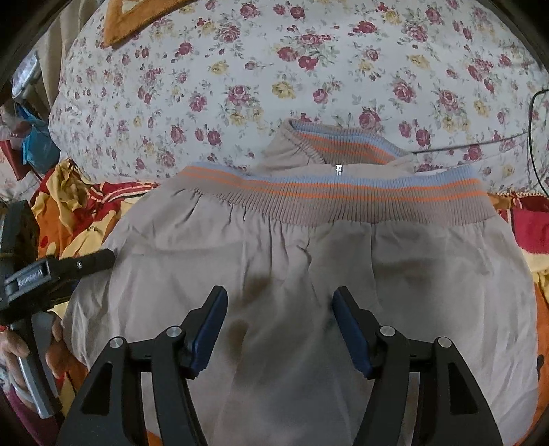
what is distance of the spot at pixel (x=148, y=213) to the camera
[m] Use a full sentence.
In camera coordinates, the spot at pixel (x=148, y=213) has a depth of 0.181 m.

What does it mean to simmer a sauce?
cook it gently just below boiling

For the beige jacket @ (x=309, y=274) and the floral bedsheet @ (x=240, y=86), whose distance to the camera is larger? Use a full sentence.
Measured from the camera, the farther of the beige jacket @ (x=309, y=274) and the floral bedsheet @ (x=240, y=86) is the floral bedsheet.

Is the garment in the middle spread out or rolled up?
spread out

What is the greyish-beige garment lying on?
It is lying on a white sheet with a floral print.

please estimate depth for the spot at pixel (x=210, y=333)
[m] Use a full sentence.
Relative to the camera, the spot at pixel (x=210, y=333) sits at a depth of 0.082 m.

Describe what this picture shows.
A greyish-beige garment with blue and orange stripes on its ribbed trim lies on a floral sheet, with black gripper fingers in the foreground.

